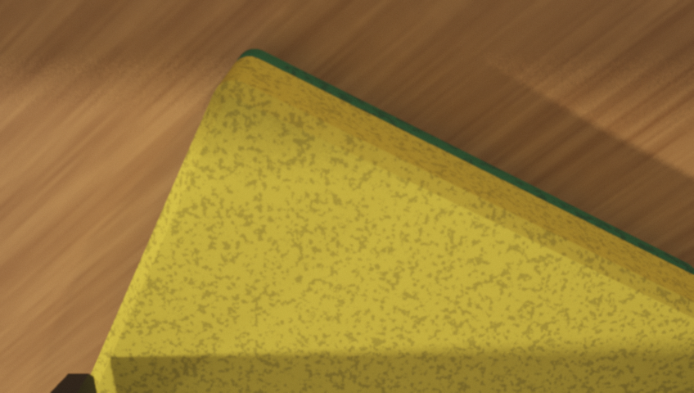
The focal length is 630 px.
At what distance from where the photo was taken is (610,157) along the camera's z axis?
12.2cm

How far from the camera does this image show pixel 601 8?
0.111 metres

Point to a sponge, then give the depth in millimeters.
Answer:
(381, 266), 101 millimeters

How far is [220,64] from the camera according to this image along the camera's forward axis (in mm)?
115

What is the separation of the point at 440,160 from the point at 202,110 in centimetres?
4.5

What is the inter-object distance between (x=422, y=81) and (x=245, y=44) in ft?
0.107

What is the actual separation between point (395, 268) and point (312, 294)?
0.56 inches

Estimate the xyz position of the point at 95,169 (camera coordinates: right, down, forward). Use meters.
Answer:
(-0.049, -0.005, 0.123)

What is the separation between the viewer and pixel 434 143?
0.115 m

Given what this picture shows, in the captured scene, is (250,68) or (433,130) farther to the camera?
(433,130)

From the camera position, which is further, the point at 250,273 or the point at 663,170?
the point at 663,170

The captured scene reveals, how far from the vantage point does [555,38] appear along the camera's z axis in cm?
11.3

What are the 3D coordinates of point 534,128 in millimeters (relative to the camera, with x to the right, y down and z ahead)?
(36, -13, 120)

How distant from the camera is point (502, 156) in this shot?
122 mm

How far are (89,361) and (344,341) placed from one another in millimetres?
68

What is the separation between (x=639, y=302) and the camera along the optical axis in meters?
0.104

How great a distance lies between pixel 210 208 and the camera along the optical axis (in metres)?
0.097
